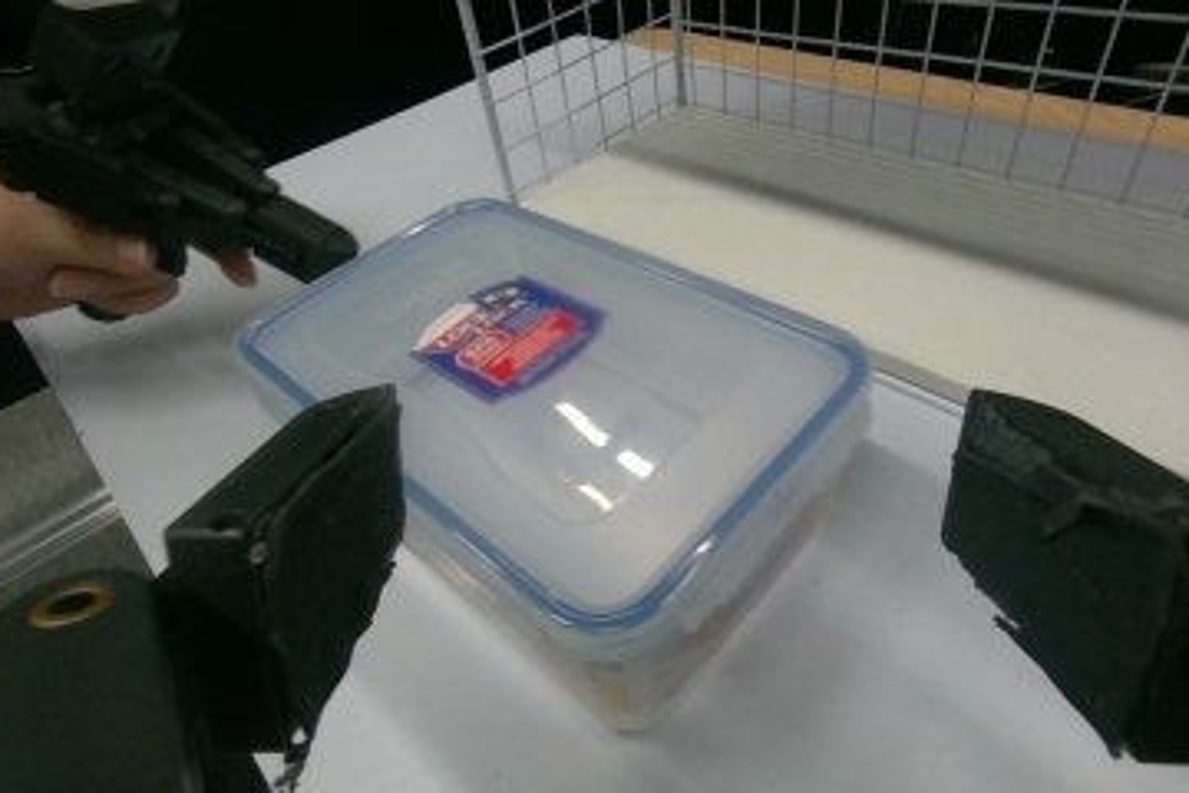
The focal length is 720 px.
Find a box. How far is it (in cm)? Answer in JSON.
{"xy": [635, 417], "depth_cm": 20.5}
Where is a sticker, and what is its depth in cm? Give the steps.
Pixel: (513, 332)
Opposite edges: (442, 376), (572, 298)
Size in pixels = √((572 - 442)² + (376 - 298)²) = 152 px
True size ≈ 5.2 cm
Depth = focal length × true size / size in pixels = 720 × 5.2 / 152 = 24.6 cm
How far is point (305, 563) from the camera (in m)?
0.068
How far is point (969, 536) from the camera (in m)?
0.088
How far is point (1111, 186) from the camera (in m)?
0.350
